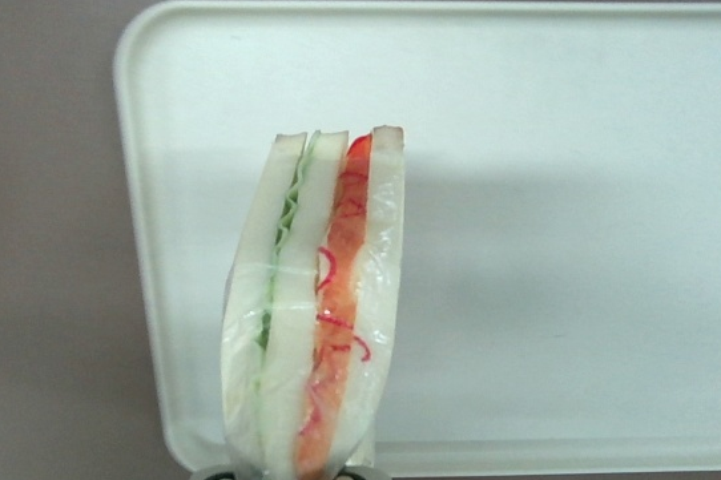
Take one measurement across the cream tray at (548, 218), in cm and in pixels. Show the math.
True size ≈ 27.3 cm
Opposite edges: (437, 3), (437, 475)
Size in pixels = 475 - 3 = 472 px
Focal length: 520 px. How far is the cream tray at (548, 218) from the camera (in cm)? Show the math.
Distance from the camera = focal length · true size / size in pixels = 520 · 27.3 / 472 = 30.1 cm
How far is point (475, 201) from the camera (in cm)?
27.5
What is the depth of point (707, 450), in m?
0.335
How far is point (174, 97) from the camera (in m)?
0.254
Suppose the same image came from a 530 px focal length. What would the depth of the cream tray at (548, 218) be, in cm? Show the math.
Distance from the camera = focal length · true size / size in pixels = 530 · 27.3 / 472 = 30.7 cm
